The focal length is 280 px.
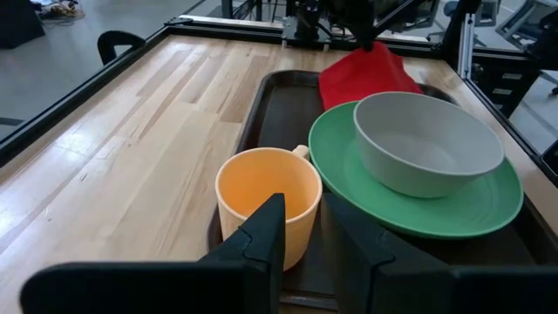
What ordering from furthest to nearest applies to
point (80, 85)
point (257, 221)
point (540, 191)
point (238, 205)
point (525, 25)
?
point (525, 25)
point (80, 85)
point (540, 191)
point (238, 205)
point (257, 221)

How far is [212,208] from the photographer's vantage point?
0.32m

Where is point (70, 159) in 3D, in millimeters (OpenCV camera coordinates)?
(-278, -1, 368)

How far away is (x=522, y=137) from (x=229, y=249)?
0.58 m

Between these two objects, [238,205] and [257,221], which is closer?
[257,221]

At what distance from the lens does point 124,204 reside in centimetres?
31.8

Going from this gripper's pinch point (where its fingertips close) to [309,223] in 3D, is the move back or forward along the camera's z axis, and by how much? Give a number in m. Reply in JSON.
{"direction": "forward", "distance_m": 0.117}

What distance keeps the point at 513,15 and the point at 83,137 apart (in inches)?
139.23

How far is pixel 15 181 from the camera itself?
33.3 cm

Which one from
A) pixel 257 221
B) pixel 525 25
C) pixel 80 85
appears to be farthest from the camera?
pixel 525 25

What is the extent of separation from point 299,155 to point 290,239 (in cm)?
7.4

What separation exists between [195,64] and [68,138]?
299mm

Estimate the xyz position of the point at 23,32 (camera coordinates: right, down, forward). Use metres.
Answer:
(-2.466, -1.217, 2.684)

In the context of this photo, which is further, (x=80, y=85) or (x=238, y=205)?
(x=80, y=85)

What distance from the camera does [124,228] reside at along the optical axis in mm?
294

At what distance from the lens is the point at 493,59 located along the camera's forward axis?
70.3cm

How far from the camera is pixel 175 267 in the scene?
35 mm

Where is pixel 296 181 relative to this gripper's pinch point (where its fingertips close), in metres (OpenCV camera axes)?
(0.004, 0.001, 0.153)

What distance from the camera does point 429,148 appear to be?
0.40 m

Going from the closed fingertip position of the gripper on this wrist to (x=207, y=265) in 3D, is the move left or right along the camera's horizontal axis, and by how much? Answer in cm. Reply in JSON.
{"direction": "left", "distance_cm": 1.9}

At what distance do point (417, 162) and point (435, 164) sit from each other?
0.02 m

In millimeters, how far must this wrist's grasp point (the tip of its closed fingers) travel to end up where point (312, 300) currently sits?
158

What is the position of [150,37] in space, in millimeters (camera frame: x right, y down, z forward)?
(-315, -295, 675)

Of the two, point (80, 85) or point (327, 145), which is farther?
point (80, 85)

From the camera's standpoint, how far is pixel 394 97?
1.303 feet

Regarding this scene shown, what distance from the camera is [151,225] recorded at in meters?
0.30

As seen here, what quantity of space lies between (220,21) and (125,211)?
666 mm
